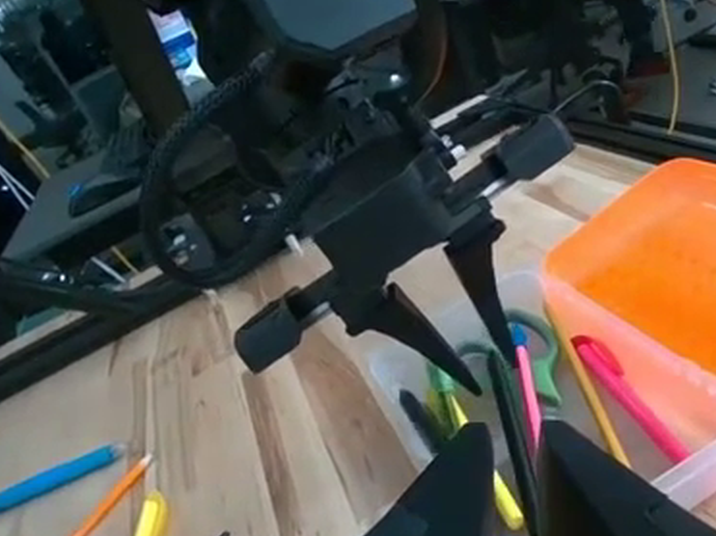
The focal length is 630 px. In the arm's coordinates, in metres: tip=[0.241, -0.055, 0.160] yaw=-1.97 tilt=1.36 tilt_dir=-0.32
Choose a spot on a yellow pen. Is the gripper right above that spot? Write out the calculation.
Yellow pen: pixel (149, 531)
Where the gripper would land: below the picture
Offset right in the picture ≈ -0.281 m
Offset up in the picture ≈ 0.182 m
Picture right, in the arm's axes = (cos(yaw), sin(yaw)) = (cos(-1.97), sin(-1.97)) = (-0.389, -0.921)
Picture up, in the arm's axes = (-sin(yaw), cos(yaw)) = (0.921, -0.389)
Move = offset right × picture right + offset up × picture up = -0.281 × (-0.389, -0.921) + 0.182 × (0.921, -0.389) = (0.277, 0.188) m
New position = tip + move = (0.241, -0.055) + (0.277, 0.188) = (0.518, 0.133) m
Length of the move = √(0.277² + 0.188²) = 0.335 m
Lined up (within 0.02 m)? 0.335 ≥ 0.02, so no
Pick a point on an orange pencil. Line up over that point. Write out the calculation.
Orange pencil: pixel (136, 473)
Where the gripper would land: below the picture
Offset right in the picture ≈ -0.327 m
Offset up in the picture ≈ 0.251 m
Picture right, in the arm's axes = (cos(yaw), sin(yaw)) = (cos(-1.97), sin(-1.97)) = (-0.389, -0.921)
Picture up, in the arm's axes = (-sin(yaw), cos(yaw)) = (0.921, -0.389)
Move = offset right × picture right + offset up × picture up = -0.327 × (-0.389, -0.921) + 0.251 × (0.921, -0.389) = (0.358, 0.204) m
New position = tip + move = (0.241, -0.055) + (0.358, 0.204) = (0.599, 0.149) m
Length of the move = √(0.358² + 0.204²) = 0.412 m
Lined up to begin with (within 0.02 m)? 0.412 ≥ 0.02, so no
